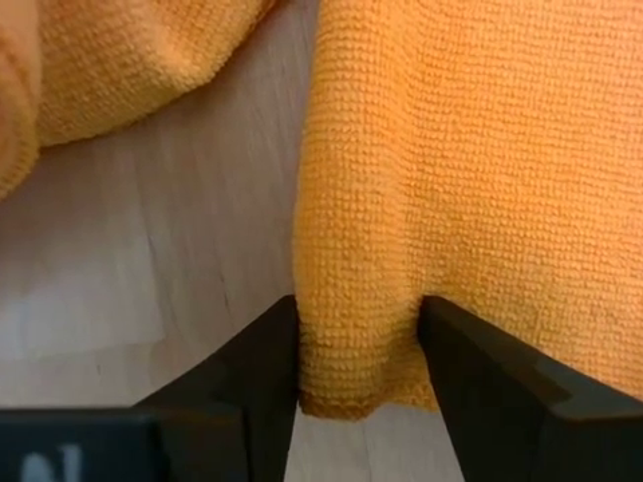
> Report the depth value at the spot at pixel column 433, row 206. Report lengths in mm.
roughly 108 millimetres
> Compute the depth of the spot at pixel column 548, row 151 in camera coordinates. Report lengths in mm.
roughly 109 millimetres
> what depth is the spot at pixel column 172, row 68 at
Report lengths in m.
roughly 0.100 metres
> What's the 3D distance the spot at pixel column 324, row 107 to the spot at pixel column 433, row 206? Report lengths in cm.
roughly 3.6 centimetres
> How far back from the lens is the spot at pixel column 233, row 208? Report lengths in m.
roughly 0.109 metres
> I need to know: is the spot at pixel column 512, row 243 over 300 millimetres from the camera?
no
